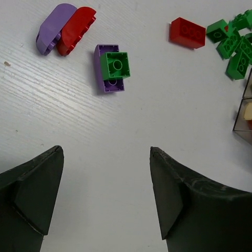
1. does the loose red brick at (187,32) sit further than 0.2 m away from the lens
Yes.
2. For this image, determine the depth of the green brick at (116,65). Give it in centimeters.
Looks like 26.9 cm.
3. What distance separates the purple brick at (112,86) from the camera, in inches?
I'd estimate 11.3 in.
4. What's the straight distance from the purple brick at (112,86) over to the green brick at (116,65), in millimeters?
Looks like 29 mm.
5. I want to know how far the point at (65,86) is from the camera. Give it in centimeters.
Approximately 26.9 cm.
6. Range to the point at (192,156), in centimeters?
Its depth is about 39.1 cm.
